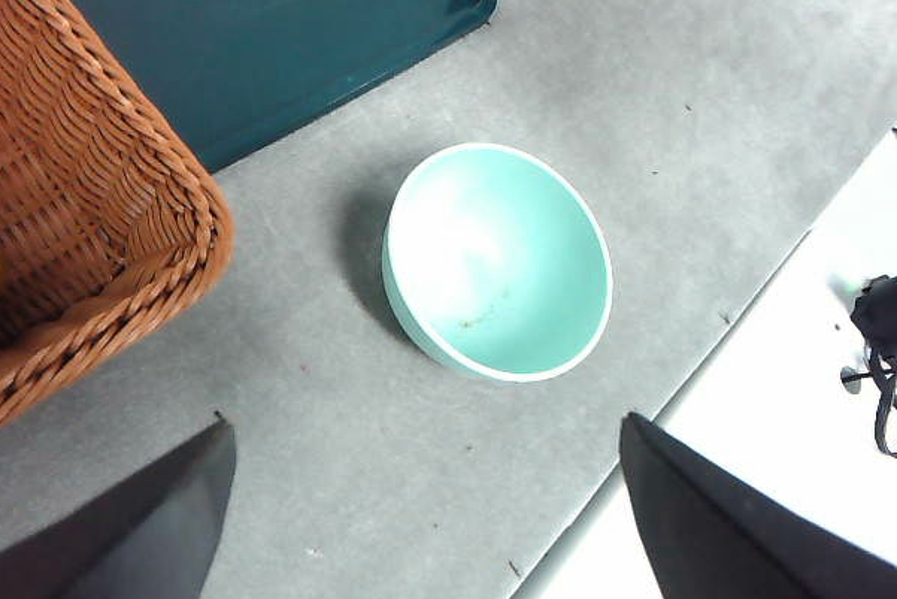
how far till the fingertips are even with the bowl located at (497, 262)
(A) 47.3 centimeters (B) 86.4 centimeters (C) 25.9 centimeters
(C) 25.9 centimeters
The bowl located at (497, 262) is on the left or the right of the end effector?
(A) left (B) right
(B) right
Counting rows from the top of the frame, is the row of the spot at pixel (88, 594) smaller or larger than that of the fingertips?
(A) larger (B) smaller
(A) larger
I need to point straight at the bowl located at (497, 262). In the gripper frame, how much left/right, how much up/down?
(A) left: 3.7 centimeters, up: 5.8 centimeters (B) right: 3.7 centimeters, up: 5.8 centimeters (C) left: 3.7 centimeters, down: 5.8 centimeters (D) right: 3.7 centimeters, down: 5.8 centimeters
(D) right: 3.7 centimeters, down: 5.8 centimeters
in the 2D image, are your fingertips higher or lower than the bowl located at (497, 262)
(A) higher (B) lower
(B) lower
